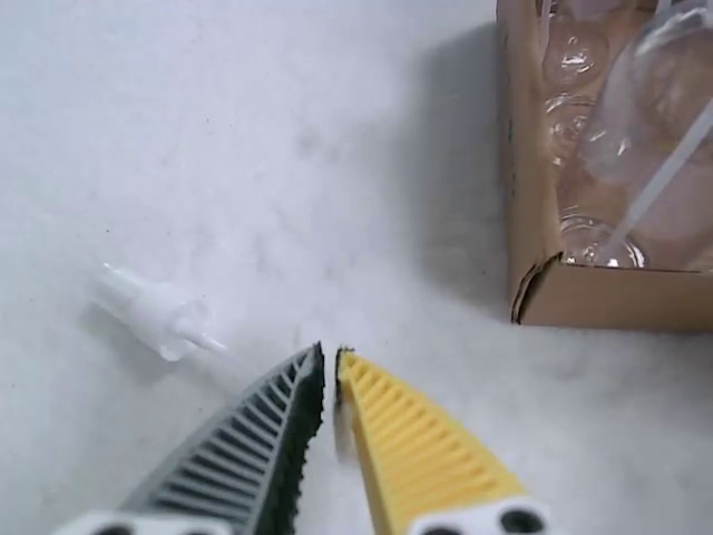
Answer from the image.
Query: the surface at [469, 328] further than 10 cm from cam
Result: yes
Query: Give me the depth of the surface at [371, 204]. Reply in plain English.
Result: It's 20.6 cm away.
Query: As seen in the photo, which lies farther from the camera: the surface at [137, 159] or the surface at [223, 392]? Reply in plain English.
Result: I think the surface at [137, 159].
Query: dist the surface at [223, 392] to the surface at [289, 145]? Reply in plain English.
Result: 10.7 cm or so.
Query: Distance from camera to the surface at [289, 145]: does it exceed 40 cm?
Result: no
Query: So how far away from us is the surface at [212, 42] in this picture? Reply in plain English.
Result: Close to 24.9 cm.
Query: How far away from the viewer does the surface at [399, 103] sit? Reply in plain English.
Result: Somewhere near 22.7 cm.
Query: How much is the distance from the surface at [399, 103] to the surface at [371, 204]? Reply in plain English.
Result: About 5.4 cm.
